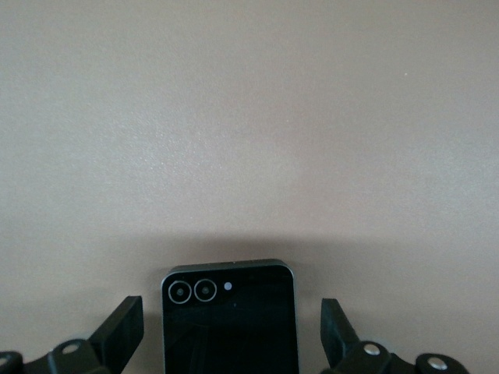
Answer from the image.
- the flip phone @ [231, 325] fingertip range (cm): 1.3
